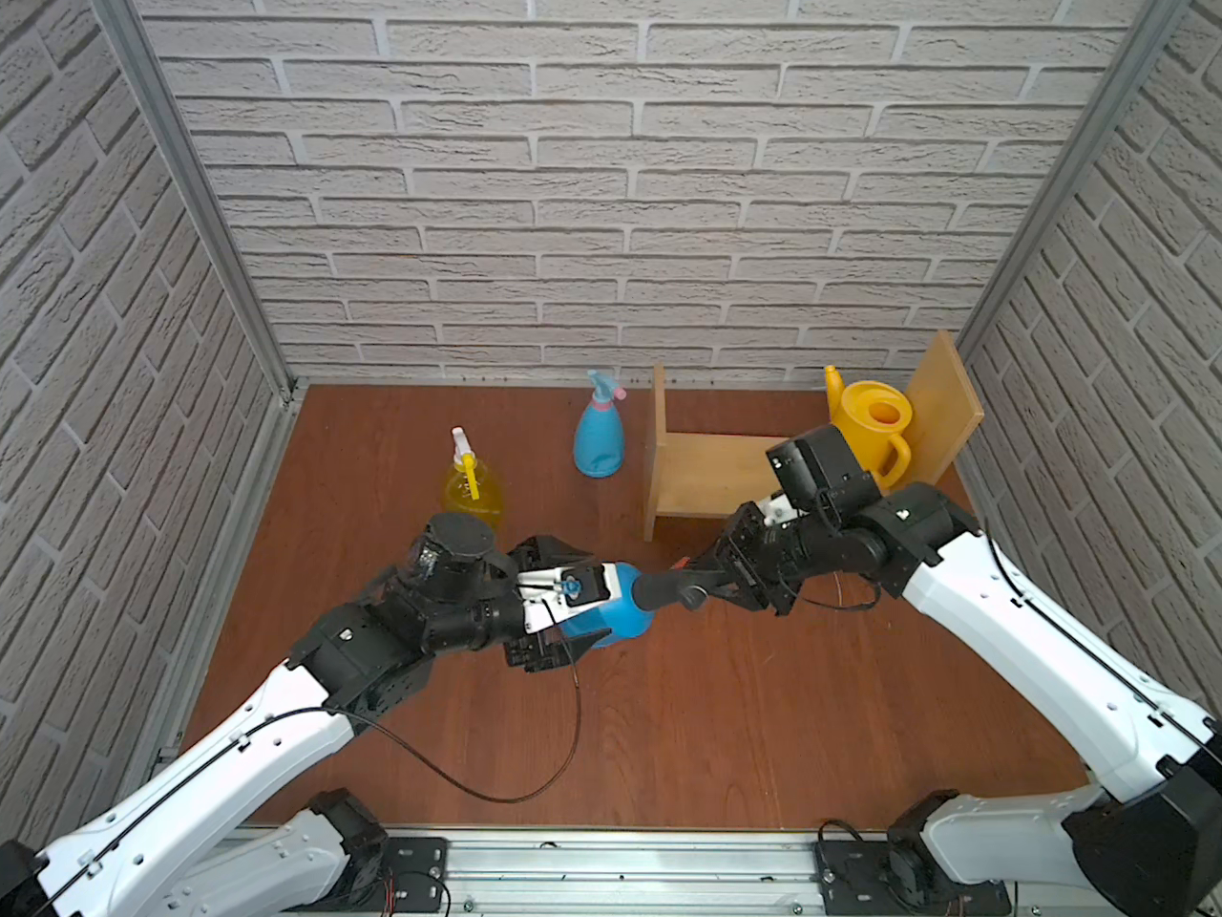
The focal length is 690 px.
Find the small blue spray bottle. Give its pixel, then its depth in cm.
(598, 443), 105.4 cm
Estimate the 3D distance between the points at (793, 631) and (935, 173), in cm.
66.6
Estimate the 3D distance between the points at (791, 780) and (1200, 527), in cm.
52.6
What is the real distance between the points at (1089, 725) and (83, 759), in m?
0.958
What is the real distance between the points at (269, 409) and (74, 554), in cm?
52.9
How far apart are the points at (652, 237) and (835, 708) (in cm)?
70.4
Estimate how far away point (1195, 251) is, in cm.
75.8
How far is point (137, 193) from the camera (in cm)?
85.7
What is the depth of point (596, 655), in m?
0.925
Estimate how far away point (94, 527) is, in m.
0.782
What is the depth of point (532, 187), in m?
0.979
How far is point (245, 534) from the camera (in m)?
1.063
